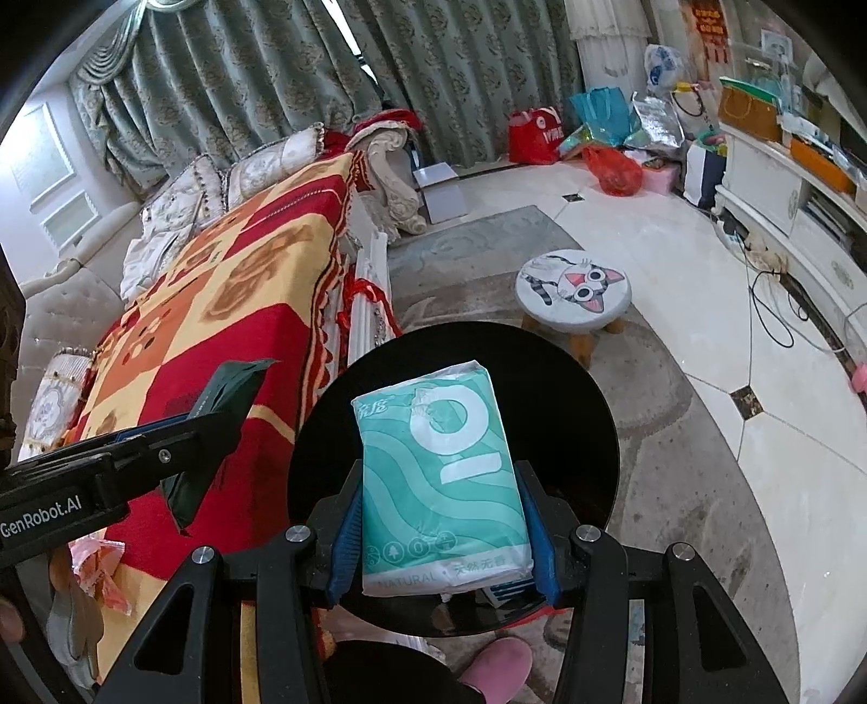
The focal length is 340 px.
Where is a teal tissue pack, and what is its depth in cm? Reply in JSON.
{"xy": [444, 526], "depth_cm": 8.8}
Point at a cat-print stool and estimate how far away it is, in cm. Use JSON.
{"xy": [573, 292], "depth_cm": 65.6}
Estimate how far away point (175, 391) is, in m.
0.288
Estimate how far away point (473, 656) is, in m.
0.452
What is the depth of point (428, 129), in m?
1.563
